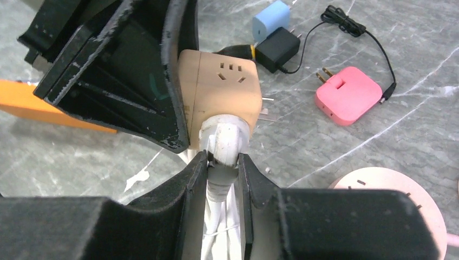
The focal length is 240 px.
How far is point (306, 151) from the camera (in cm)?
26.8
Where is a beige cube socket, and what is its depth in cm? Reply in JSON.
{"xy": [218, 77], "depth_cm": 15.4}
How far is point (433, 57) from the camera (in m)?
0.296
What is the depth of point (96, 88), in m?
0.110
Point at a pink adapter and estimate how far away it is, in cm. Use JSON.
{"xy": [349, 93], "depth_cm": 27.1}
